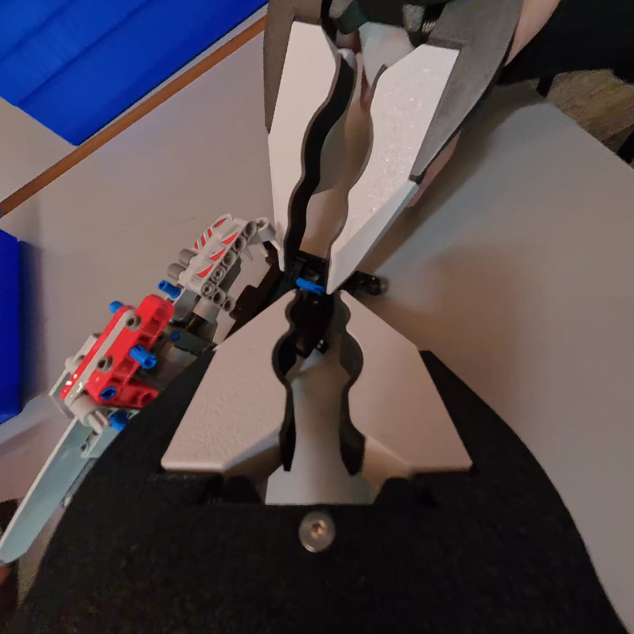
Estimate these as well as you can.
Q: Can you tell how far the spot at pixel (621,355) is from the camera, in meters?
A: Roughly 0.133 meters.
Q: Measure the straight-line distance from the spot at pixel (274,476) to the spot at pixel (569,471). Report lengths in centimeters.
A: Roughly 13.9 centimeters.
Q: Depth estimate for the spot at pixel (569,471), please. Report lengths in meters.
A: Roughly 0.126 meters.
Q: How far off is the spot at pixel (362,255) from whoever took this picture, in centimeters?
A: Roughly 14.0 centimeters.
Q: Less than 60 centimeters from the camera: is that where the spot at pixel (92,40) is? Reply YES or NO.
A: YES.
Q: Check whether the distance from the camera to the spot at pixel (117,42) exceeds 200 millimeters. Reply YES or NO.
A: YES.
